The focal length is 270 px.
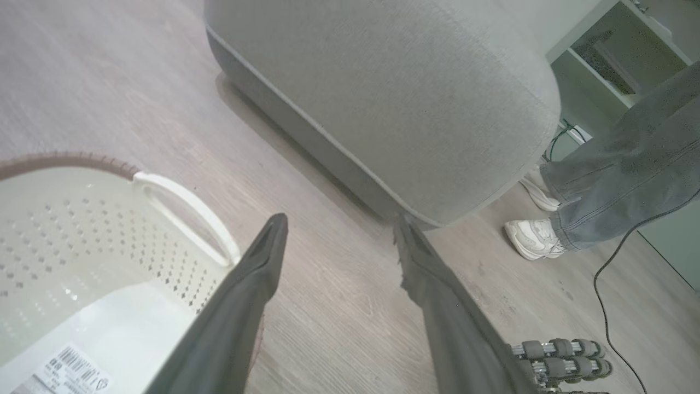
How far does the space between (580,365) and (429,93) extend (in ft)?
1.218

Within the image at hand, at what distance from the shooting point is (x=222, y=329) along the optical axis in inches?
2.40

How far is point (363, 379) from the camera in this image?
1.186 feet

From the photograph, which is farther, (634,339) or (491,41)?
(634,339)

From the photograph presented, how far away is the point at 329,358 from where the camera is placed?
1.167 feet

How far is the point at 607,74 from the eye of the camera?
126.8cm

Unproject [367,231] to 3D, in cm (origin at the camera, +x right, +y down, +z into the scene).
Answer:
(4.0, 8.5, 52.4)

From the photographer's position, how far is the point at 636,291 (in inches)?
42.97

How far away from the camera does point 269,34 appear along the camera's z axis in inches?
15.71

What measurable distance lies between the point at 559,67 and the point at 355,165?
1.552 m

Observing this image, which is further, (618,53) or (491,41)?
(618,53)

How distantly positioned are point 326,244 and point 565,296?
78.0 centimetres

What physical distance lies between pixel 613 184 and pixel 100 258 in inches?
40.13

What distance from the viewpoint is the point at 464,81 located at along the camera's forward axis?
32.1 cm

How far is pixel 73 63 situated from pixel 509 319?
3.197 feet

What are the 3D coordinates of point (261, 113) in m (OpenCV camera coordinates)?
(-0.183, -0.160, 0.571)

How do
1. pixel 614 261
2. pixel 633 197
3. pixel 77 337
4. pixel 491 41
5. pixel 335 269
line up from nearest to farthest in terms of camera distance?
pixel 77 337
pixel 491 41
pixel 335 269
pixel 633 197
pixel 614 261

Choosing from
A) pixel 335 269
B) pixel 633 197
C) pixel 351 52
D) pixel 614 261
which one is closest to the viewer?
pixel 351 52

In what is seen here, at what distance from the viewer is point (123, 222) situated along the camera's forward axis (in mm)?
248

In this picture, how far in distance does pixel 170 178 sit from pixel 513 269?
2.643ft

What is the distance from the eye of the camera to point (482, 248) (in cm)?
68.9

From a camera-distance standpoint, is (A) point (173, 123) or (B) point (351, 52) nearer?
(B) point (351, 52)

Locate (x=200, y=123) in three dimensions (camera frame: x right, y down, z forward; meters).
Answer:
(-0.264, -0.116, 0.479)
